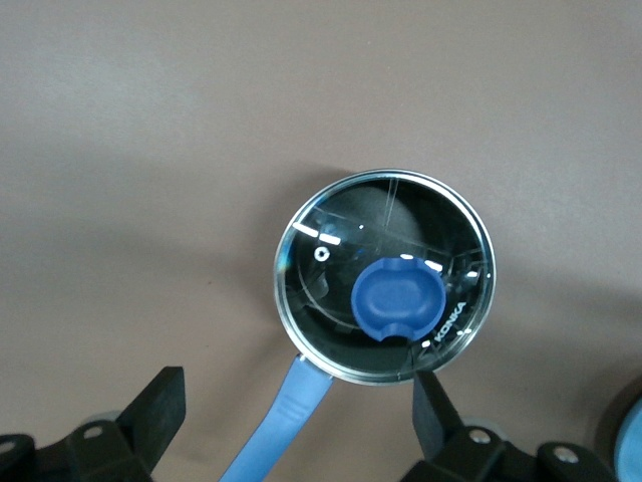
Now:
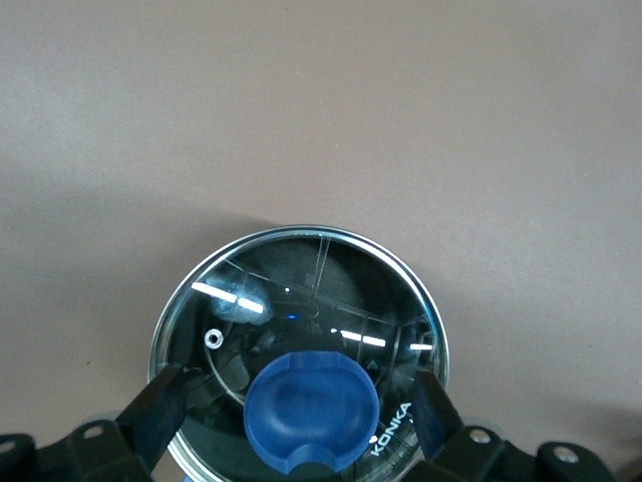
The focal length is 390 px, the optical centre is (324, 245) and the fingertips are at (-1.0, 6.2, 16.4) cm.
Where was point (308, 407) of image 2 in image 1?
[395, 297]
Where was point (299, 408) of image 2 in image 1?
[389, 297]
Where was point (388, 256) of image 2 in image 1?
[446, 190]
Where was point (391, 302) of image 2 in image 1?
[447, 237]
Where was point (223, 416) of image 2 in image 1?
[310, 318]
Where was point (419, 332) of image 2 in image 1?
[468, 262]
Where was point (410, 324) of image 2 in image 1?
[462, 256]
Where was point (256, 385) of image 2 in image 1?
[359, 280]
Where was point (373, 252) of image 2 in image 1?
[433, 187]
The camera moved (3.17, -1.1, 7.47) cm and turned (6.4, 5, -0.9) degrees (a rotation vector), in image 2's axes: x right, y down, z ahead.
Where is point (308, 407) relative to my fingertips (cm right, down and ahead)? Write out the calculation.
In image 1: (395, 297)
Lens distortion: small
With the camera's turn undone = (395, 297) rotated by (-6.4, -5, 0.9) degrees = (360, 342)
Shift in y = 342 - 407 = -65 px
Pixels from centre = 342 - 245 = 97 px
Depth = (focal length * move down - pixels from centre * move ahead) / shift = (390 * (-1.1) - 97 * 7.47) / (-65) = (-429 - 724.59) / (-65) = -1153.59 / (-65) = 17.7 cm
Right of the camera = (x - centre x) * depth / focal length = (308 - 324) * 17.7 / 390 = -0.7 cm
Down from the camera = (y - centre y) * depth / focal length = (407 - 245) * 17.7 / 390 = 7.4 cm
From the fingertips = (right, down, depth) - fingertips = (-0.7, 7.4, 17.7) - (-1.0, 6.2, 16.4) = (0.3, 1.2, 1.3) cm
Between the fingers? maybe
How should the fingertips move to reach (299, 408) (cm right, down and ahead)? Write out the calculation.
In image 1: (389, 297)
Lens distortion: small
With the camera's turn undone = (389, 297) rotated by (-6.4, -5, 0.9) degrees = (354, 342)
Shift in y = 342 - 408 = -66 px
Pixels from centre = 342 - 245 = 97 px
Depth = (focal length * move down - pixels from centre * move ahead) / shift = (390 * (-1.1) - 97 * 7.47) / (-66) = (-429 - 724.59) / (-66) = -1153.59 / (-66) = 17.5 cm
Right of the camera = (x - centre x) * depth / focal length = (299 - 324) * 17.5 / 390 = -1.1 cm
Down from the camera = (y - centre y) * depth / focal length = (408 - 245) * 17.5 / 390 = 7.3 cm
From the fingertips = (right, down, depth) - fingertips = (-1.1, 7.3, 17.5) - (-1.0, 6.2, 16.4) = (-0.1, 1.1, 1.1) cm
Between the fingers? maybe
